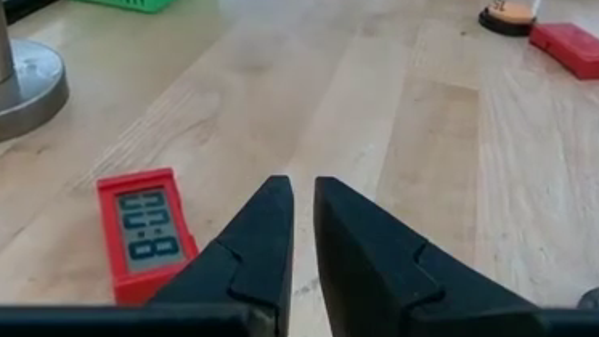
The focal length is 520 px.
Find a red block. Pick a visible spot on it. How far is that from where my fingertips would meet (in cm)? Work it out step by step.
Where the fingertips would meet: at (299, 194), depth ~ 11.0 cm
Red block: at (143, 233), depth ~ 21.3 cm
Forward = object depth - fingertip depth = 21.3 - 11.0 = 10.3 cm
Right of the fingertips ~ -5.4 cm
Down from the fingertips ~ 3.4 cm
Distance = sqrt(forward**2 + right**2 + down**2) = sqrt(10.3**2 + (-5.4)**2 + 3.4**2) = 12.1 cm
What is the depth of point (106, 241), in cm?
20.5
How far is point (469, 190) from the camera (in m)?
0.26
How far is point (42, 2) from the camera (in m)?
0.44
